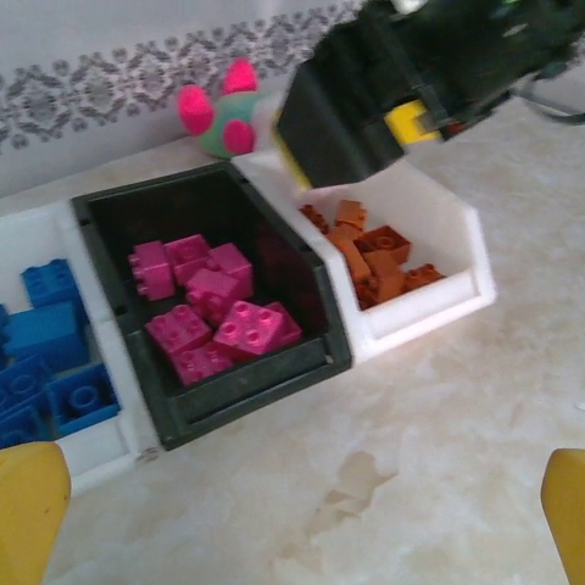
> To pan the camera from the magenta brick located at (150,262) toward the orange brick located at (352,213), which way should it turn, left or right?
Right
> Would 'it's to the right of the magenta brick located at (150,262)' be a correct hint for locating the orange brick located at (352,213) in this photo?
Yes
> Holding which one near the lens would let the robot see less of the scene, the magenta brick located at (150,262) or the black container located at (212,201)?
The black container
